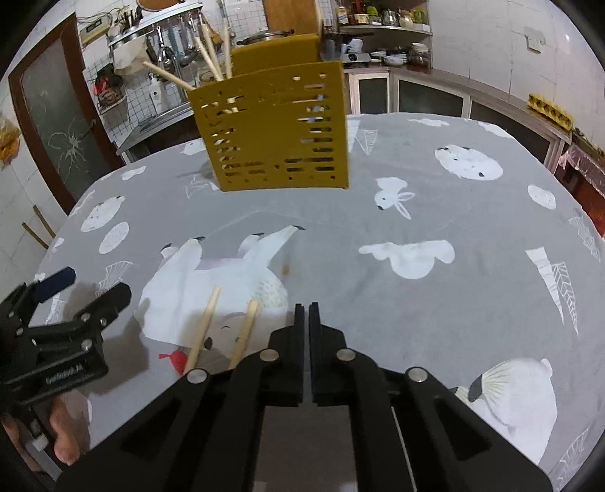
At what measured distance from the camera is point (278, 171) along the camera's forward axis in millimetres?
234

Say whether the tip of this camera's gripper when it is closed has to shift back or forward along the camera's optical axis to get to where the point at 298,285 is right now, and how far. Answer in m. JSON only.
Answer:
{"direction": "forward", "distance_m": 0.035}

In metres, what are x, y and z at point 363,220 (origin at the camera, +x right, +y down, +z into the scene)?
(0.052, -0.024, 0.197)

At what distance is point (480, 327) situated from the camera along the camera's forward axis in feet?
0.386

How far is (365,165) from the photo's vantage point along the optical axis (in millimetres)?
254

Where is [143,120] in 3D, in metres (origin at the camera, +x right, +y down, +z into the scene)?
(-0.997, -0.799, 1.036)

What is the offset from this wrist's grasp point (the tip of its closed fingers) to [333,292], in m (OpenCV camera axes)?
(0.020, -0.006, 0.027)

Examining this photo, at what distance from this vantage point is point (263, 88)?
0.550 feet

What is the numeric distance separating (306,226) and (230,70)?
0.212 m

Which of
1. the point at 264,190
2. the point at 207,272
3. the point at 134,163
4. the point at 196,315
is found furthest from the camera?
the point at 134,163

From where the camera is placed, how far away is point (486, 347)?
0.107m

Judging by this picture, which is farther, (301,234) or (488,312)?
(301,234)

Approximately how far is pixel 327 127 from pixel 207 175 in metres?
0.188

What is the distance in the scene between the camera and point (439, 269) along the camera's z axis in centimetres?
15.4

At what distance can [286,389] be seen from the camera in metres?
0.063

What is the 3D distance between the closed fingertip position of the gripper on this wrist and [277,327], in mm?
28

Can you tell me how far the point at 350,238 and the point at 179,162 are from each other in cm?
33.4

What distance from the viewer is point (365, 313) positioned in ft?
0.468

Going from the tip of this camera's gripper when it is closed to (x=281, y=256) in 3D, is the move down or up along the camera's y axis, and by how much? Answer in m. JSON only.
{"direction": "up", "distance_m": 0.030}

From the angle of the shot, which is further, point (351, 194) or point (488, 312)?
point (351, 194)

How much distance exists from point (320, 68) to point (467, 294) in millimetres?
209

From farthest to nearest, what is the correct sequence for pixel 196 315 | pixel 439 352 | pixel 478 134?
pixel 478 134
pixel 196 315
pixel 439 352

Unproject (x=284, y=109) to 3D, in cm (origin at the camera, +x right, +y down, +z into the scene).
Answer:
(-1.7, -12.5, 18.2)

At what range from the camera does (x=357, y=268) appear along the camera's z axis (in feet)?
0.546

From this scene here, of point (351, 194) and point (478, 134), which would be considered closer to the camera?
point (351, 194)

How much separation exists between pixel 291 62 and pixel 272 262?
8.63 inches

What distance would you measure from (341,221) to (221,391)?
16.6 cm
